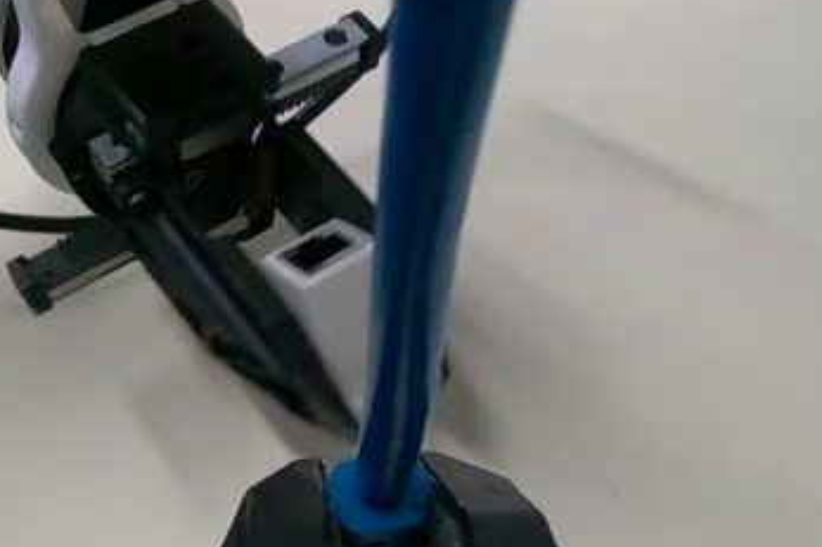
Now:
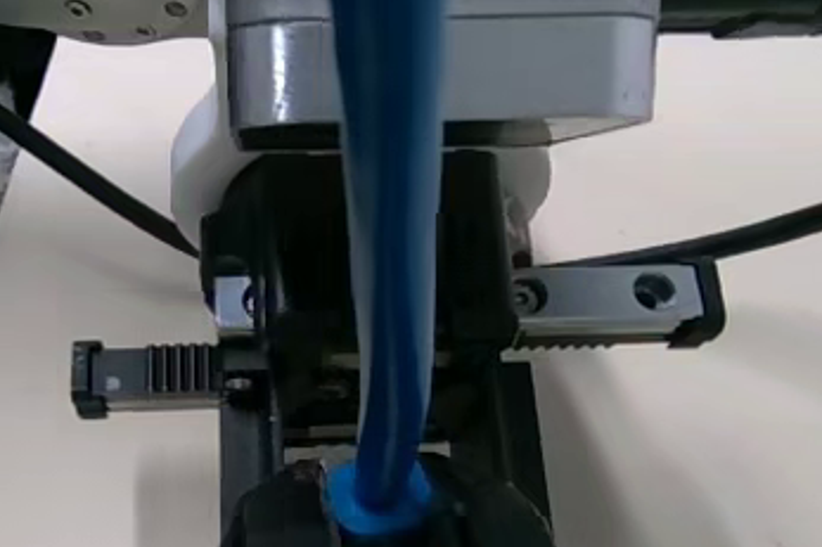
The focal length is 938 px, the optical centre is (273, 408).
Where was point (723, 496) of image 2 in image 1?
hidden
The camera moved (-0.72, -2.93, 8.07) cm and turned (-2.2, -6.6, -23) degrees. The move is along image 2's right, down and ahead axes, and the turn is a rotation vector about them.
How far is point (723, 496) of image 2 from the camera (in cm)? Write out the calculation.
Same point in image 1: hidden, so can't triangulate
Depth ~ 18.0 cm
